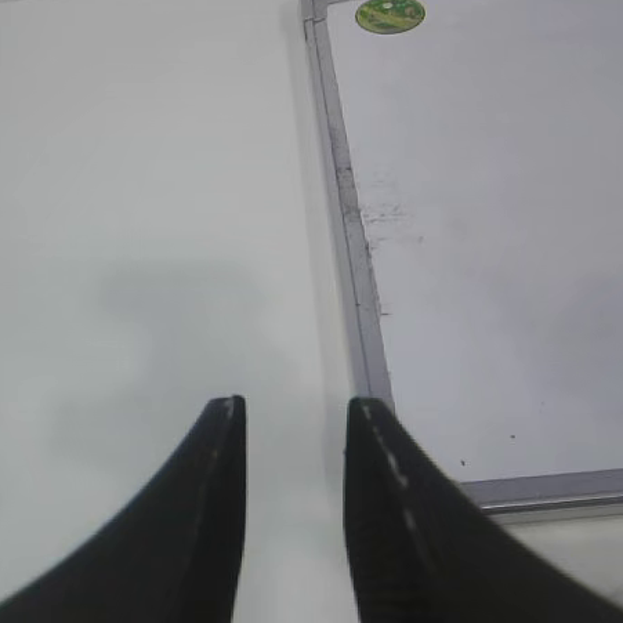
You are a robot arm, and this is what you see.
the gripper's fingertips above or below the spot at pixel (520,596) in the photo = Above
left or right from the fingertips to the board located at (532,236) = Right
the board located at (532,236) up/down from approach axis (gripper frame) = 0.048 meters down
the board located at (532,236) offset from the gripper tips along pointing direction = 0.274 meters
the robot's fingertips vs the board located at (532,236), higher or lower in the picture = Lower
